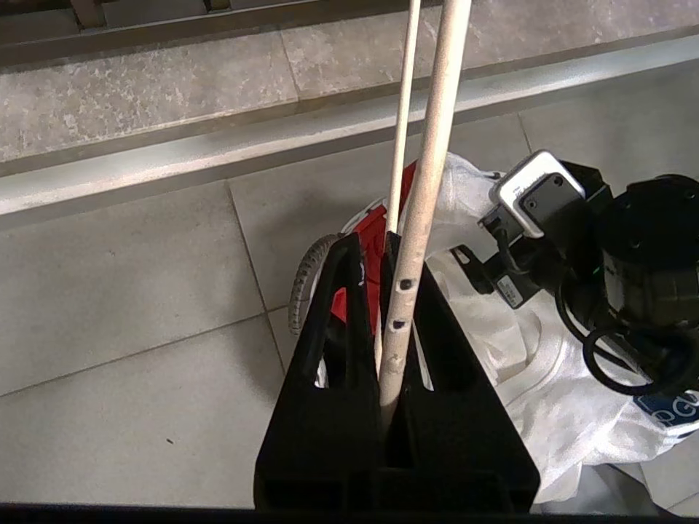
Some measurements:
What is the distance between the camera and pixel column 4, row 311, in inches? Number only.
27.5

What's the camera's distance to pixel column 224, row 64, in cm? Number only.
54.8

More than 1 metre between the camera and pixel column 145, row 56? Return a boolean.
False

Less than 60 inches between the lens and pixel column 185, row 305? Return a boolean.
True

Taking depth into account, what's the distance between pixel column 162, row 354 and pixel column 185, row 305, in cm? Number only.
8.7

